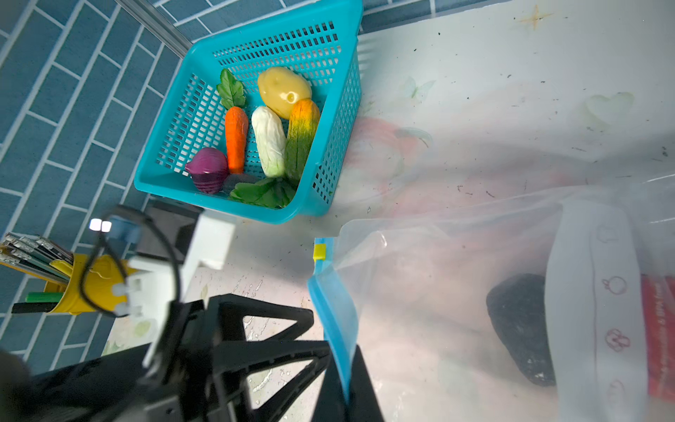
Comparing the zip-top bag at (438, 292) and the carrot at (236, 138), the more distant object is the carrot.
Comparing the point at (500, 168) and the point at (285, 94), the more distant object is the point at (285, 94).
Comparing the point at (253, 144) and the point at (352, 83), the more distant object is the point at (253, 144).
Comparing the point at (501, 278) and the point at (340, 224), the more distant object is the point at (340, 224).
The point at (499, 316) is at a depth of 8.8 inches.
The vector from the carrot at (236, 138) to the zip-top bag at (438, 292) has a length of 16.0 inches.
